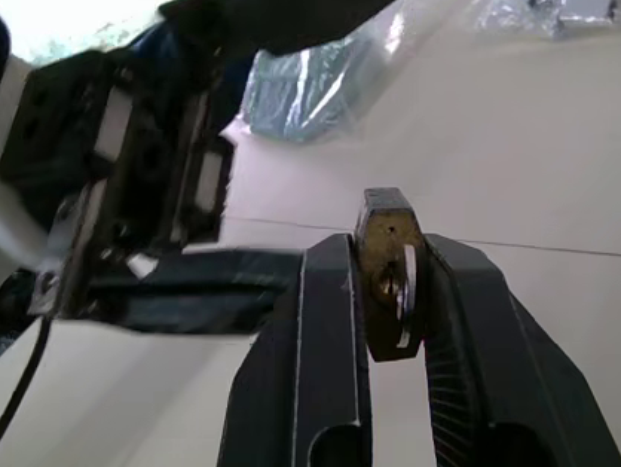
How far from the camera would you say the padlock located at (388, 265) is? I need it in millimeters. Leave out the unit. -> 94
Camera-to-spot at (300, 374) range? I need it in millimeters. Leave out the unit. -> 64
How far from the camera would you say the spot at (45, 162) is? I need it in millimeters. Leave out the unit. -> 136
